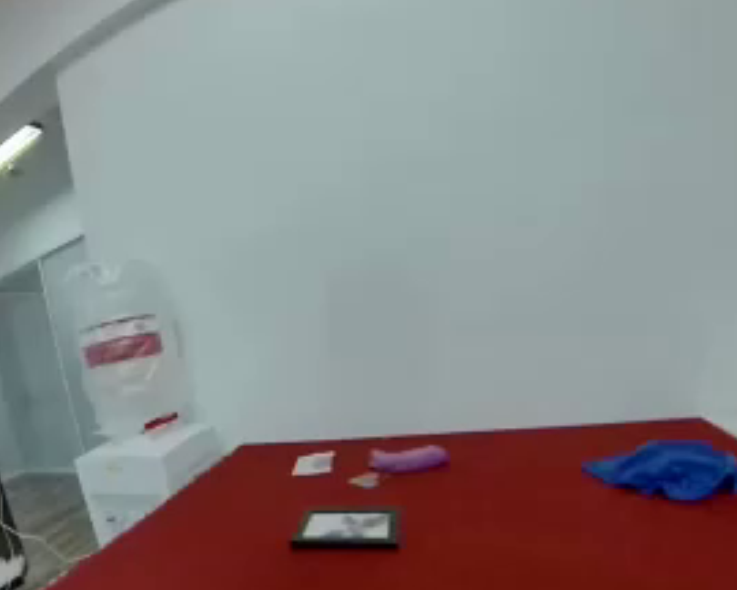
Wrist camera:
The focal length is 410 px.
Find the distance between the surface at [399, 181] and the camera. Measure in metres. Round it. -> ~1.07m.
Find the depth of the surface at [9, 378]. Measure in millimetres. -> ~3322mm.
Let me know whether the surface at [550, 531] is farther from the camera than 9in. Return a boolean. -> True
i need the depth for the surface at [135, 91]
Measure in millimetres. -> ~1175mm.
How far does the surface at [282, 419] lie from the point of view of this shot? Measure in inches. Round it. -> ~42in.
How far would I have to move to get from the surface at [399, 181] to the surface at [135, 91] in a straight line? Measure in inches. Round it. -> ~33in.
